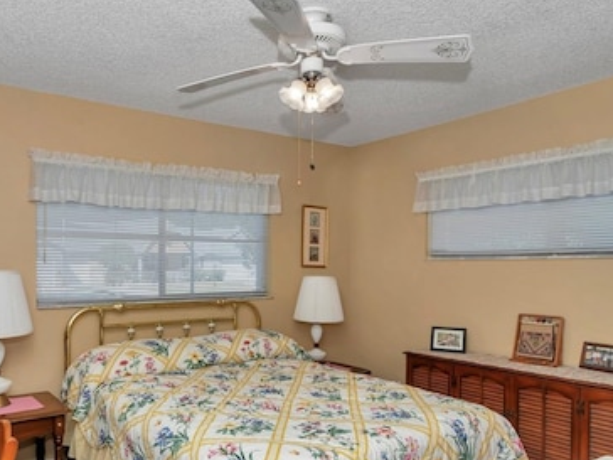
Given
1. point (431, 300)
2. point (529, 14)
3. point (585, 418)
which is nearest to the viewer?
point (529, 14)

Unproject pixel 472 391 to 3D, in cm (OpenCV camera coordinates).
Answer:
(113, 113, 363)

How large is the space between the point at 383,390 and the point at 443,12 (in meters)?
1.96

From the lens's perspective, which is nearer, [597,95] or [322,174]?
[597,95]

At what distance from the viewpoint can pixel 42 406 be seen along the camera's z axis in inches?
114

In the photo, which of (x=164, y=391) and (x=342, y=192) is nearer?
(x=164, y=391)

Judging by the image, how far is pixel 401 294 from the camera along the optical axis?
15.1ft

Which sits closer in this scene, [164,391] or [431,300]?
[164,391]

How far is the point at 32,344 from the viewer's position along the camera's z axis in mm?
3246

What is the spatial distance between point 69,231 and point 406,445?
8.65 feet

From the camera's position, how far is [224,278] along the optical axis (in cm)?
426

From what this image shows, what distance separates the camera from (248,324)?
4358 mm

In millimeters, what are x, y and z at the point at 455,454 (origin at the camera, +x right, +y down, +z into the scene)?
(654, 1001, 2307)

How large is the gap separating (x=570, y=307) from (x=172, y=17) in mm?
3042

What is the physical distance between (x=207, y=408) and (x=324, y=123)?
2638 millimetres

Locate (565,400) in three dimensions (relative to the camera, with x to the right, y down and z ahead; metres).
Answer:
(1.53, 1.03, 3.20)

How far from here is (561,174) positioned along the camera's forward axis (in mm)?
3679

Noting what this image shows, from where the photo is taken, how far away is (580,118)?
3604mm

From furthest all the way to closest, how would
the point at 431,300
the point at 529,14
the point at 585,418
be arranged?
the point at 431,300 > the point at 585,418 > the point at 529,14

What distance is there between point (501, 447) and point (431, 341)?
5.49ft

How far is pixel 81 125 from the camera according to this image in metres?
3.54

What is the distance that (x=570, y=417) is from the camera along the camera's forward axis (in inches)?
125

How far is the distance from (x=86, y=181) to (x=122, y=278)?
0.75 metres
